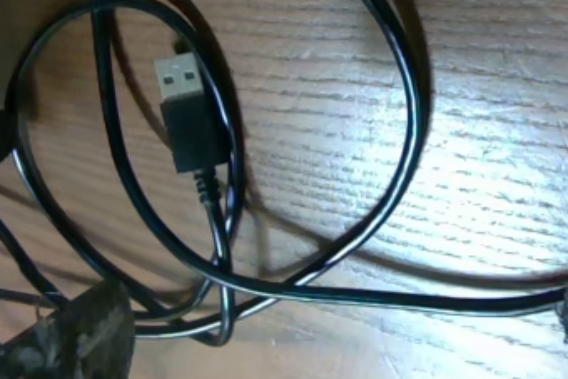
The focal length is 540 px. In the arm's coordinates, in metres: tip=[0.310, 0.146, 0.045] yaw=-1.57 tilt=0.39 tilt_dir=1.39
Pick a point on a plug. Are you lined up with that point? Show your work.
Plug: pixel (199, 141)
Spot straight below the gripper: (415, 193)
Offset right in the picture ~ -0.062 m
Offset up in the picture ~ 0.008 m
Picture right, in the arm's axes = (cos(yaw), sin(yaw)) = (cos(-1.57), sin(-1.57)) = (0.001, -1.000)
Picture up, in the arm's axes = (-sin(yaw), cos(yaw)) = (1.000, 0.001)
Move = offset right * picture right + offset up * picture up = -0.062 * (0.001, -1.000) + 0.008 * (1.000, 0.001) = (0.008, 0.062) m
Goal = tip + move = (0.310, 0.146) + (0.008, 0.062) = (0.318, 0.208) m
Length of the move = sqrt(0.008**2 + 0.062**2) = 0.063 m
Lined up (within 0.02 m)? 0.063 >= 0.02, so no
